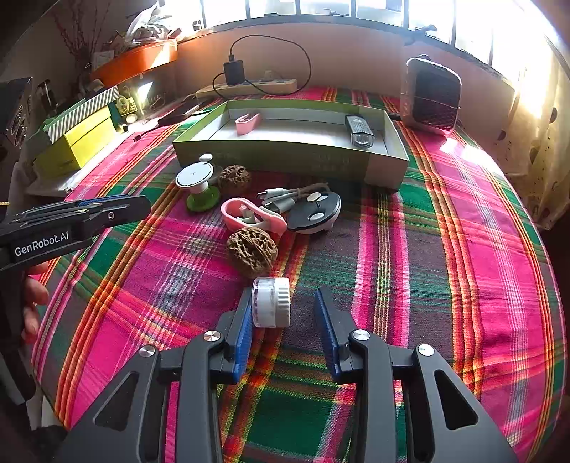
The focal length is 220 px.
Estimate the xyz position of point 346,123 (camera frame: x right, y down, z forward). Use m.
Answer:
(0.085, -0.158, 0.261)

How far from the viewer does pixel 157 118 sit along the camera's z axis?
404 mm

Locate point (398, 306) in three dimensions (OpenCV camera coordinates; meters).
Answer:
(0.073, 0.043, 0.121)

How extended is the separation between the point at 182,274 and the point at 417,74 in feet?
1.335

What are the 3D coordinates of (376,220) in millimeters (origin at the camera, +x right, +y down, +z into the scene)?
(75, -15, 167)

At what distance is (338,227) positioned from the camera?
0.539 ft

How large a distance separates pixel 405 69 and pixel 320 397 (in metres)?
0.428

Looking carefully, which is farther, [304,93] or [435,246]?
[304,93]

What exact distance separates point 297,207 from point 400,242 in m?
0.086

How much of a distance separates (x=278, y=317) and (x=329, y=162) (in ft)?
0.462

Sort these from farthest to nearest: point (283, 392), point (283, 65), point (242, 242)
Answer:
point (283, 65), point (242, 242), point (283, 392)

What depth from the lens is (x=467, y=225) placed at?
6.23 inches

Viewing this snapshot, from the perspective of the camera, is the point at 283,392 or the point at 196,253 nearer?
the point at 283,392

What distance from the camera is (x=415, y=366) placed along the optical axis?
58 mm

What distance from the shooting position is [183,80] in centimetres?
51.2

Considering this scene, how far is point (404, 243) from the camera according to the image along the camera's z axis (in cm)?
15.2

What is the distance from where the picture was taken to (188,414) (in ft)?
0.133

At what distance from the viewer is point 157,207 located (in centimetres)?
19.2

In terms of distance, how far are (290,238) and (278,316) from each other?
67mm

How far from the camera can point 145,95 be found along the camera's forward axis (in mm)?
419

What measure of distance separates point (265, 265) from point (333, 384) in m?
0.078

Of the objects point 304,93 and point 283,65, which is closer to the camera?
point 304,93

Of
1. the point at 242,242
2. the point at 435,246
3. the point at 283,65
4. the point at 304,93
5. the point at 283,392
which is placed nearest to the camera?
the point at 283,392
